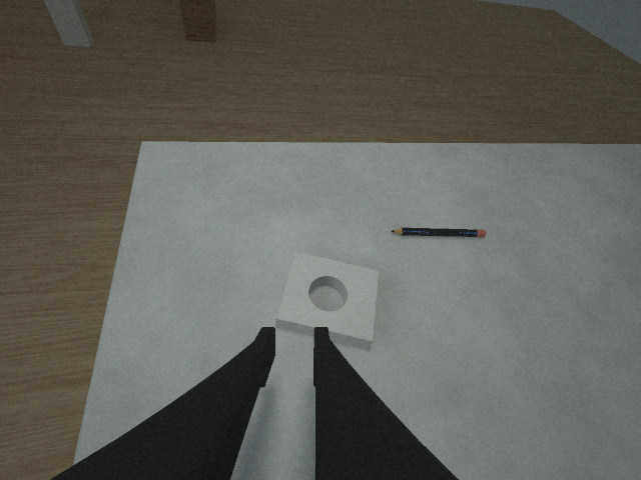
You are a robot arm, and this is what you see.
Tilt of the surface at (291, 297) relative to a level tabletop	0 deg
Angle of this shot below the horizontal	52 deg
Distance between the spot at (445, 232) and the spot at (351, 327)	14 centimetres
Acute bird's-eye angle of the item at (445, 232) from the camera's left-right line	5 deg
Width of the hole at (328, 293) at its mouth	3 centimetres
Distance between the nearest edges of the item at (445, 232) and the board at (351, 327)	5 centimetres
